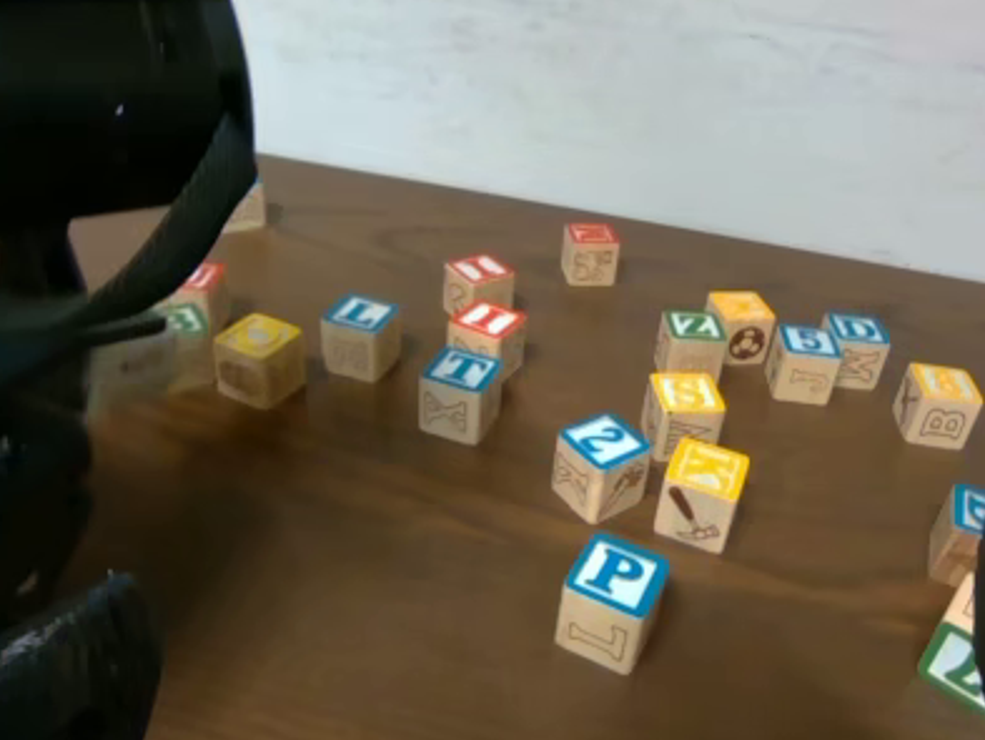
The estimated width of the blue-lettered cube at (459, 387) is 38mm.
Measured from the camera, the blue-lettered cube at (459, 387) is 360mm away.
